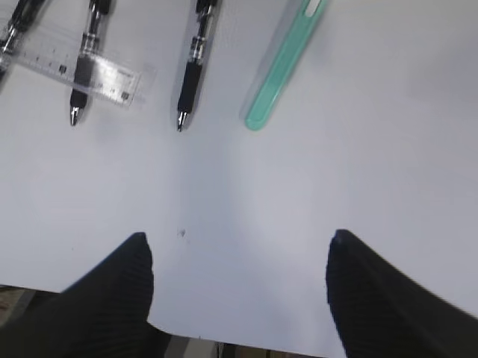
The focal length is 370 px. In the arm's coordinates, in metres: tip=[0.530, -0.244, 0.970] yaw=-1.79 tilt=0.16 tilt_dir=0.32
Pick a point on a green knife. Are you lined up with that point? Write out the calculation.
Green knife: at (284, 67)
Spot straight below the gripper: (251, 134)
Error right in the image ≈ 0.023 m
Error up in the image ≈ 0.051 m
Image right, in the arm's axes = (cos(yaw), sin(yaw)) = (cos(-1.79), sin(-1.79)) = (-0.217, -0.976)
Image up, in the arm's axes = (-sin(yaw), cos(yaw)) = (0.976, -0.217)
Move = error right * image right + error up * image up = 0.023 * (-0.217, -0.976) + 0.051 * (0.976, -0.217) = (0.045, -0.034) m
Target = tip + move = (0.530, -0.244) + (0.045, -0.034) = (0.575, -0.278) m
Distance to move = sqrt(0.045^2 + (-0.034)^2) = 0.056 m
Lined up (within 0.02 m)? 0.056 >= 0.02, so no
